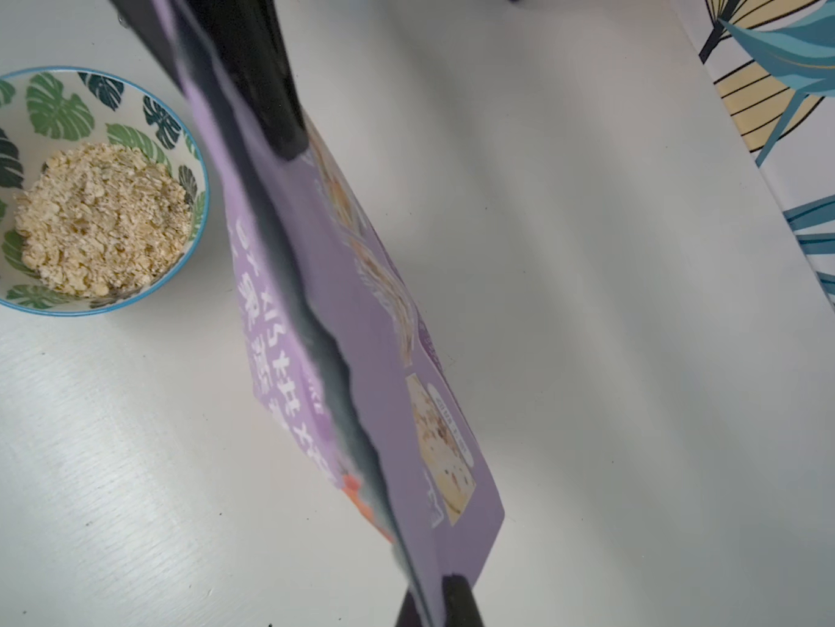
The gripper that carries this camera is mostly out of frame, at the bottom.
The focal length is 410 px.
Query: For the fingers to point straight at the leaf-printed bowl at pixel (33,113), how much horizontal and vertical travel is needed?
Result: Left: 8.4 inches, then up: 3.9 inches.
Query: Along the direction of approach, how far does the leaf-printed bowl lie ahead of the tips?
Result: ~7.2 inches.
